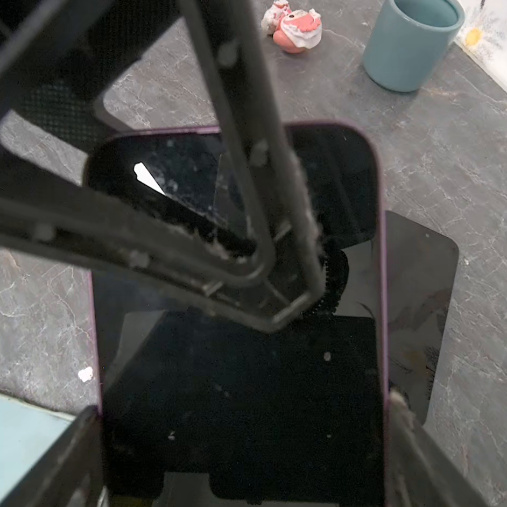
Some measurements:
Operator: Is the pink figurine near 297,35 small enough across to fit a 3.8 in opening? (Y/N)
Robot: Y
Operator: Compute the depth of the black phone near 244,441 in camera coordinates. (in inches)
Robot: From where the picture was taken, the black phone near 244,441 is about 3.6 in away.
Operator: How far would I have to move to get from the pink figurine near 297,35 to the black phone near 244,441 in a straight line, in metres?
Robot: The distance from the pink figurine near 297,35 to the black phone near 244,441 is 0.374 m.
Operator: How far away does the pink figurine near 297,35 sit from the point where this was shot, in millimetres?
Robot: From where the picture was taken, the pink figurine near 297,35 is about 379 mm away.
